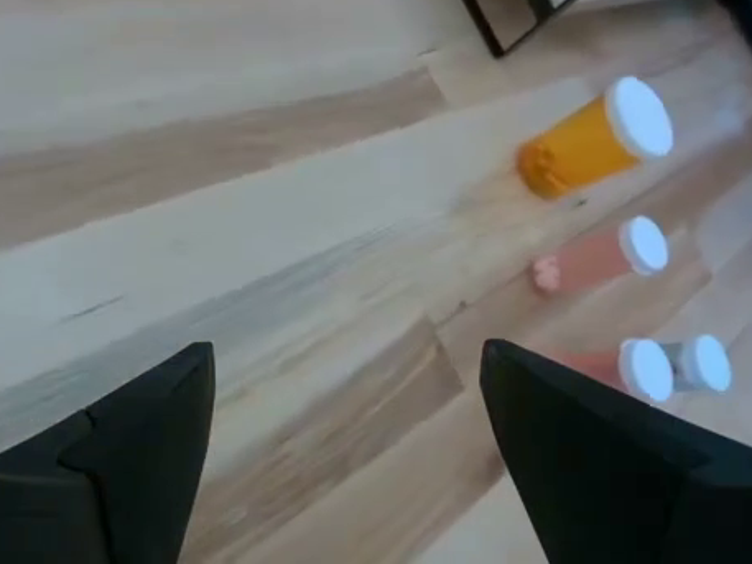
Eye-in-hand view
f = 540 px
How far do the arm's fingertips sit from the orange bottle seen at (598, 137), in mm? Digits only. 242
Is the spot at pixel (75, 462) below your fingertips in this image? yes
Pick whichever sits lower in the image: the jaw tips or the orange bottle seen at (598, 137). the jaw tips
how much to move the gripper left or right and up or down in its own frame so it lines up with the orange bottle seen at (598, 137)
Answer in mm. 147 to the right, then 28 up
